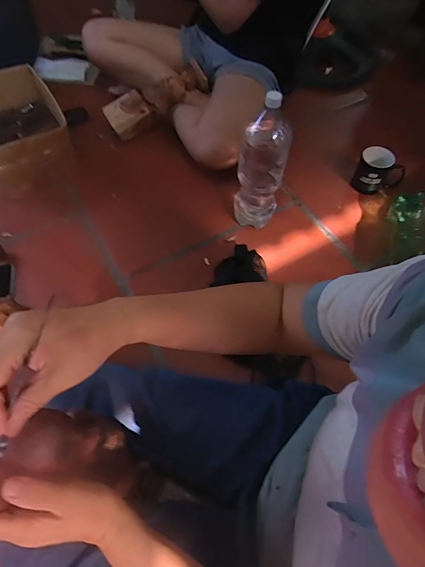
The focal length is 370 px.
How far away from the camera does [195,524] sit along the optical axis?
18.76 inches

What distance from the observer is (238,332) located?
1.268ft

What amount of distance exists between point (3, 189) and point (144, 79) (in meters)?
0.504

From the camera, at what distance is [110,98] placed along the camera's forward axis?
1.199 metres

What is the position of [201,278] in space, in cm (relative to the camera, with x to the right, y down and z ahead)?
(-2.6, -1.2, 87.6)

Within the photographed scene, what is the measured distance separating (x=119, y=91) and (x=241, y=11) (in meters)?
0.428

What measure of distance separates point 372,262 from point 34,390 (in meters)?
0.817

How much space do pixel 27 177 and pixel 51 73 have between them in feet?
1.819

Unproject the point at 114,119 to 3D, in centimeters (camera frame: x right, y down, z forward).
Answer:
(-26.6, -44.7, 102.3)

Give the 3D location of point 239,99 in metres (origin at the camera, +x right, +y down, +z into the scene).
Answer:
(0.060, -0.406, 0.828)

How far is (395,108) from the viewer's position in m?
1.226

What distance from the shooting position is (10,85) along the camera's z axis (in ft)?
3.463

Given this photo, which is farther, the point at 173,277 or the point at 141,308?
the point at 173,277

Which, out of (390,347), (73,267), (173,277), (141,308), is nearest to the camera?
(390,347)

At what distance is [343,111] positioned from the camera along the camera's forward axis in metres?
1.206

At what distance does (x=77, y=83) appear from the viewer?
1.241 meters

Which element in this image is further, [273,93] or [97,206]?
[97,206]

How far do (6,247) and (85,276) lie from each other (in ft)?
0.858

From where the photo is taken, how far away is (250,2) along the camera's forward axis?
0.900 metres

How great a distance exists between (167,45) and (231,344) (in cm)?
100.9

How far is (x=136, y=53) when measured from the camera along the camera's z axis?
3.388 ft

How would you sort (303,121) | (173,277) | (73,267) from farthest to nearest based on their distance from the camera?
(303,121) > (173,277) > (73,267)

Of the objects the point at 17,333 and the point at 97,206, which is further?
the point at 97,206
